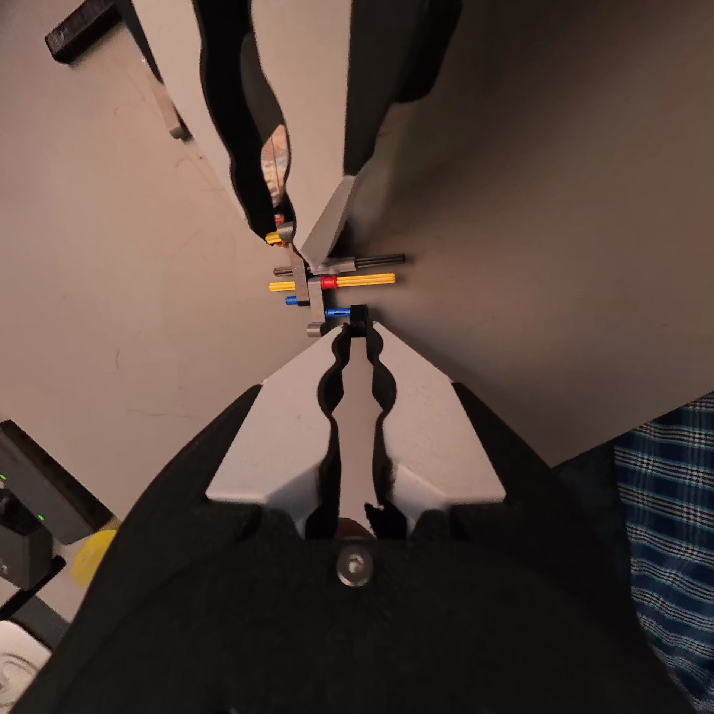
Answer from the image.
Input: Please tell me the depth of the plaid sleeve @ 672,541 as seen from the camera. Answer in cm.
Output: 16.1 centimetres
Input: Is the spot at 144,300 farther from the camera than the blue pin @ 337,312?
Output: yes
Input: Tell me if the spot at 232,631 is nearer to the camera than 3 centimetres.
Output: no
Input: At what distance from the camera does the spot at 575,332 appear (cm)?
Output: 14.9 centimetres
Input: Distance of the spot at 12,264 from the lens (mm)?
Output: 208 millimetres
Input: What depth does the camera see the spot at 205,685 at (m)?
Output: 0.038 metres
